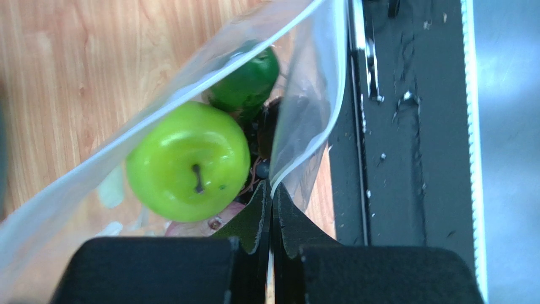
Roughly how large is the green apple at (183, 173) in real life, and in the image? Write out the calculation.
True size ≈ 7.5 cm
Edges: (149, 208), (236, 122)
Size in the image = √((236 − 149)² + (208 − 122)²) = 122 px
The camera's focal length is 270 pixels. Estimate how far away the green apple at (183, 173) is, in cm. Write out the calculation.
Depth = focal length × true size / size in the image = 270 × 7.5 / 122 = 16.6 cm
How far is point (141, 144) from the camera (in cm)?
15.7
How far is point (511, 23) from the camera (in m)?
0.295
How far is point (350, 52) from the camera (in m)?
0.300
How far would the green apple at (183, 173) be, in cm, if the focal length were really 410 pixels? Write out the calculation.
Depth = focal length × true size / size in the image = 410 × 7.5 / 122 = 25.2 cm
